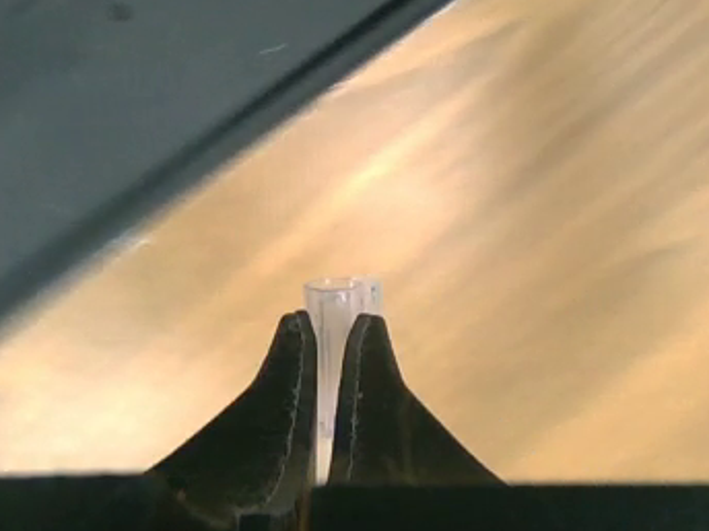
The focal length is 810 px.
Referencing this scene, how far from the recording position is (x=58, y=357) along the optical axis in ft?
0.799

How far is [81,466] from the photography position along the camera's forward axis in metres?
0.251

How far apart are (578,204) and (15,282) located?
0.173 metres

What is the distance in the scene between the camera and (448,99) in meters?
0.244

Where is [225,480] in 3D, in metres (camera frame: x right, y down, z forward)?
(-0.012, 0.020, 0.078)

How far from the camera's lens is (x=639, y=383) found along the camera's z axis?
27.2 centimetres

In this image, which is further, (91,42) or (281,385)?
(91,42)

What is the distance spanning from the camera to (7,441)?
0.809 feet

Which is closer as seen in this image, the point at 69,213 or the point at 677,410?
the point at 69,213

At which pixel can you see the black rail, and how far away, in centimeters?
(17,40), 22.4 centimeters

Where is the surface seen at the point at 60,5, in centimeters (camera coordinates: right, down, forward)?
(-8.2, -7.3, 22.3)

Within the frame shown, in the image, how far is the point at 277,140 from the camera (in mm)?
240

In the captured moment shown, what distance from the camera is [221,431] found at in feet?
0.308

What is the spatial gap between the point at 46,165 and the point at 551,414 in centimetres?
17.6

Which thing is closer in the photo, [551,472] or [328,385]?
[328,385]

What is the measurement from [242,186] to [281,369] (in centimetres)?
13.3

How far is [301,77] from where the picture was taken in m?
0.237
